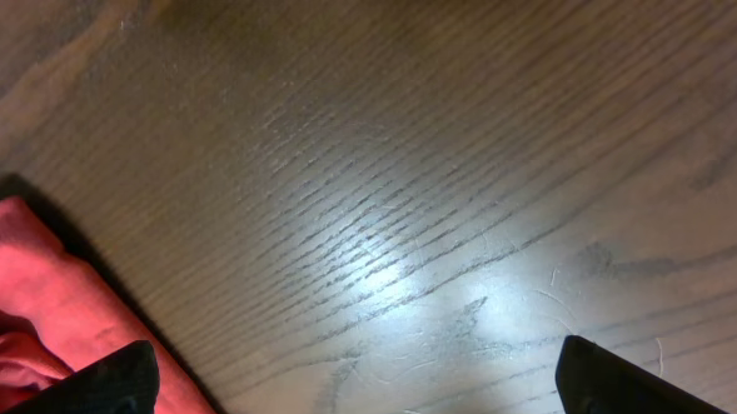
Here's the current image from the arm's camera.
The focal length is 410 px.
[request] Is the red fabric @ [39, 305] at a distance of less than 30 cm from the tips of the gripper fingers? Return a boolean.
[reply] True
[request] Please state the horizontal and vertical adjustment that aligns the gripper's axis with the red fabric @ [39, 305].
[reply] 16.4 cm to the left, then 5.5 cm down
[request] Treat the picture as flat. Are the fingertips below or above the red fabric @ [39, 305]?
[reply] Below
